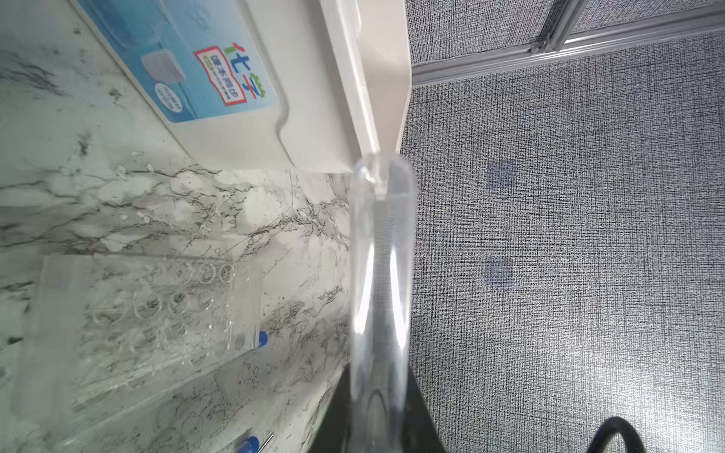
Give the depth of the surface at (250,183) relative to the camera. 28.5 cm from the camera.
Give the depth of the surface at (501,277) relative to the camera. 63.9 cm from the camera.
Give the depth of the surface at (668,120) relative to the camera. 55.5 cm from the camera.
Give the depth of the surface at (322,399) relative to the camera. 42.9 cm from the camera.
